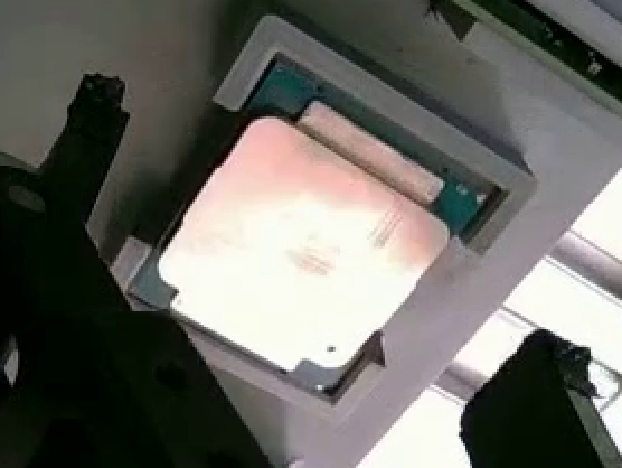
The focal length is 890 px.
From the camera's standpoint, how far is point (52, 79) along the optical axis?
0.526 feet

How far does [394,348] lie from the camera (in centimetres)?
18.9

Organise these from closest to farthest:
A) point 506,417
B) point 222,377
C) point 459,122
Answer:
1. point 506,417
2. point 459,122
3. point 222,377

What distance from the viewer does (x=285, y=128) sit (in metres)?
0.151

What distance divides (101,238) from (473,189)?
0.072 metres

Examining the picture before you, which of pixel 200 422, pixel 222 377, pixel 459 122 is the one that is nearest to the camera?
pixel 200 422

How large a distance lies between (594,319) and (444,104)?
0.217ft

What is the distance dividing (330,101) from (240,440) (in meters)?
0.084

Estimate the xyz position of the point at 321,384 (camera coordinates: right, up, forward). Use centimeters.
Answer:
(0.2, -3.1, 18.0)

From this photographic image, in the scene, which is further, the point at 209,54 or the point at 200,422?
the point at 209,54

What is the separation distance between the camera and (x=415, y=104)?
15.4 centimetres

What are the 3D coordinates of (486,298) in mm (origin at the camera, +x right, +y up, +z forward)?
(36, -14, 185)

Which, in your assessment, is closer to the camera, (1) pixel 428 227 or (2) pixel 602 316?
(1) pixel 428 227

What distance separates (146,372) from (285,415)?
0.386 feet

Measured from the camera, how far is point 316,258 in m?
0.162

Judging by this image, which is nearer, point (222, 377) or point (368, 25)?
point (368, 25)

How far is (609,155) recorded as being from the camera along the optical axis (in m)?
0.171

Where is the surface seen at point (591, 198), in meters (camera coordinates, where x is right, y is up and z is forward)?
(0.054, 0.007, 0.175)

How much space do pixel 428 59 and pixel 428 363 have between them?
0.066 meters

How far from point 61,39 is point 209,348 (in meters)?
0.064

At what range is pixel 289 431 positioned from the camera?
0.655 ft

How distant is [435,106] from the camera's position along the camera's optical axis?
164mm

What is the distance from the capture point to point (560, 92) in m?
0.158
